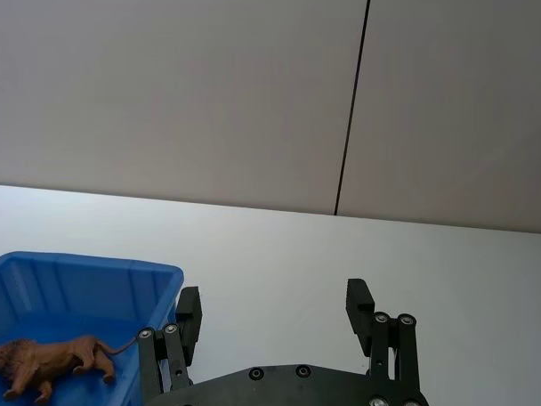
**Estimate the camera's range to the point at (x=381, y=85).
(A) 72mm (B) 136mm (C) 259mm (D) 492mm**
(D) 492mm

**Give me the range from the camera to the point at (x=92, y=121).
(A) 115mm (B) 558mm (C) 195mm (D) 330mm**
(B) 558mm

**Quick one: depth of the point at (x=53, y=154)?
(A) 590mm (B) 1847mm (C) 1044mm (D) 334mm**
(A) 590mm

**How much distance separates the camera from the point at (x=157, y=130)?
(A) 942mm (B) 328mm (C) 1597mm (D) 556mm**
(D) 556mm

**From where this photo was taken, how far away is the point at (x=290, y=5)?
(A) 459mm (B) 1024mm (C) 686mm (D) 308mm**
(A) 459mm

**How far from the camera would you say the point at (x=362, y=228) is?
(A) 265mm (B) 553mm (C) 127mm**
(B) 553mm

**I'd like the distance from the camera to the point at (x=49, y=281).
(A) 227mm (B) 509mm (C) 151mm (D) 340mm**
(D) 340mm

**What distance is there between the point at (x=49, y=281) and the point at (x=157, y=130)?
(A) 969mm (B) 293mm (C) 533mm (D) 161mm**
(B) 293mm

